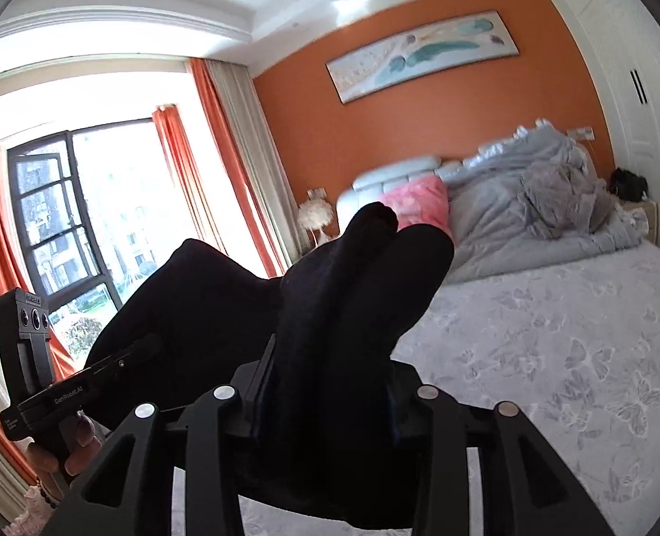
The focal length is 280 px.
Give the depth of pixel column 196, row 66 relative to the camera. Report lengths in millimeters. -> approximately 1597 mm
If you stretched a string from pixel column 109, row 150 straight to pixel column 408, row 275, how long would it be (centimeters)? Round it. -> approximately 275 cm
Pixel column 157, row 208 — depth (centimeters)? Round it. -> approximately 210 cm
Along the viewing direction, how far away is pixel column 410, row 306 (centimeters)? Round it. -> approximately 9 cm
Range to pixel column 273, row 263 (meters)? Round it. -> approximately 2.02 m
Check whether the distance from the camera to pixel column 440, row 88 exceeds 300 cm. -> nope
